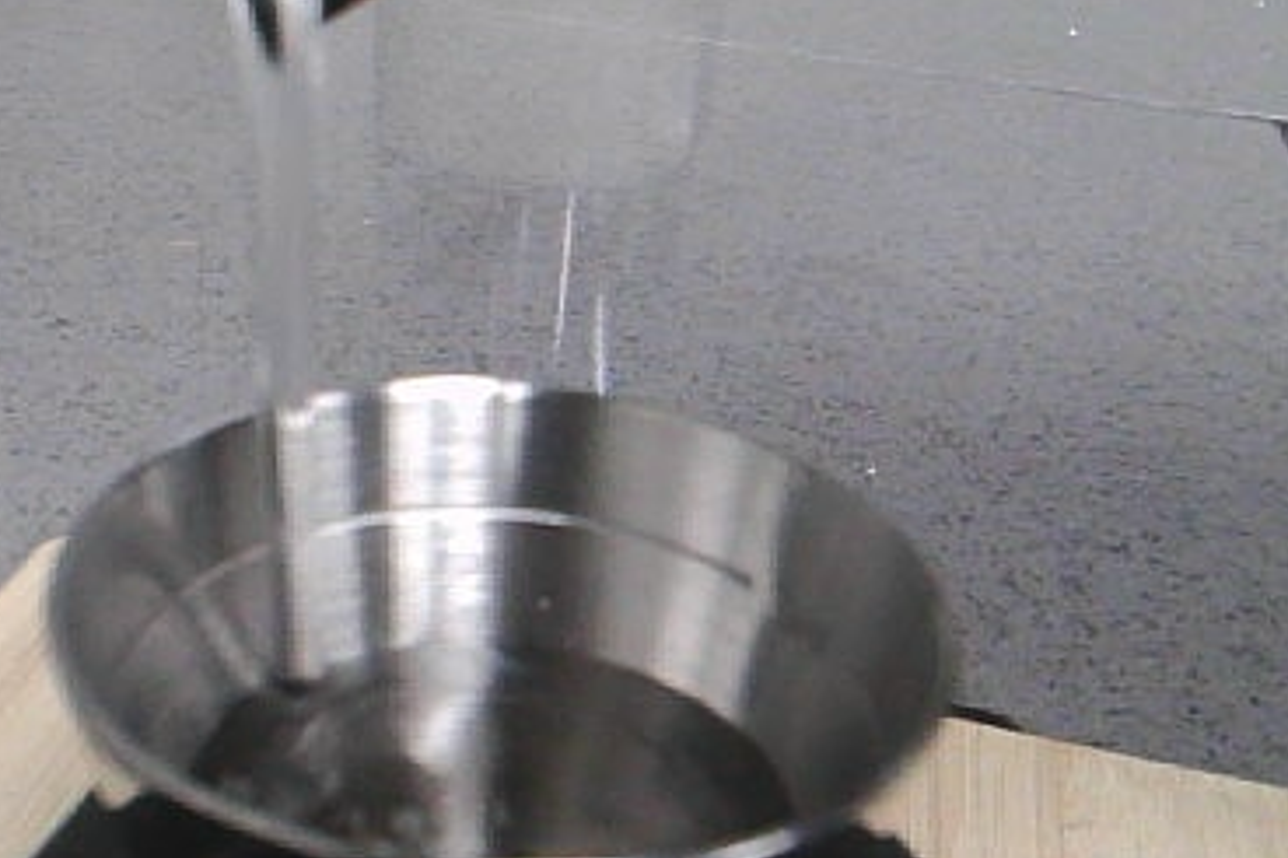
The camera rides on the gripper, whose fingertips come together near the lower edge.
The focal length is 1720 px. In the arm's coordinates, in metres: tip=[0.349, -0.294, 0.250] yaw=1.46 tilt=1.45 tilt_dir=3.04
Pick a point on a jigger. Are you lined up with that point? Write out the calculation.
Jigger: pixel (488, 688)
Where the gripper would land if lowered straight down: (472, 847)
Error right in the image ≈ 0.000 m
Error up in the image ≈ 0.001 m
Image right, in the arm's axes = (cos(yaw), sin(yaw)) = (cos(1.46), sin(1.46)) = (0.111, 0.994)
Image up, in the arm's axes = (-sin(yaw), cos(yaw)) = (-0.994, 0.111)
Move = error right × image right + error up × image up = 0.000 × (0.111, 0.994) + 0.001 × (-0.994, 0.111) = (-0.001, 0.000) m
Goal = tip + move = (0.349, -0.294) + (-0.001, 0.000) = (0.348, -0.294) m
Length of the move = √((-0.001)² + 0.000²) = 0.001 m
Lined up (within 0.02 m)? 0.001 < 0.02, so yes
